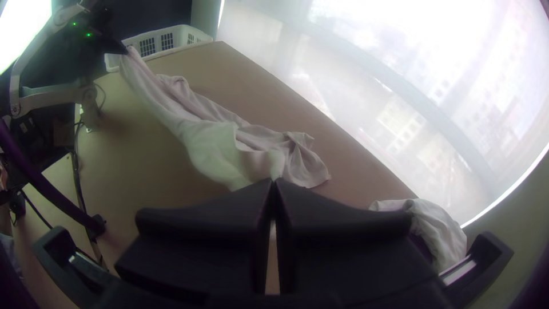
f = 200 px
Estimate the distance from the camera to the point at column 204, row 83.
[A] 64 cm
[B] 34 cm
[A]
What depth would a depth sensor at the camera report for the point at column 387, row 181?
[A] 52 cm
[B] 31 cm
[A]
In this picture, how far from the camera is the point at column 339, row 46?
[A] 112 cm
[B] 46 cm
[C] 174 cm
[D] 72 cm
[D]
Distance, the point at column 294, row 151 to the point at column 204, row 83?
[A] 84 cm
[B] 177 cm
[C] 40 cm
[C]
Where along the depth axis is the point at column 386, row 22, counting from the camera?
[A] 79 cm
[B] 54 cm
[B]
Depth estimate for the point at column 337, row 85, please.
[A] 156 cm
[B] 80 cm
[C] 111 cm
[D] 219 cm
[B]
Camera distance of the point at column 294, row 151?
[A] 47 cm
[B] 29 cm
[A]
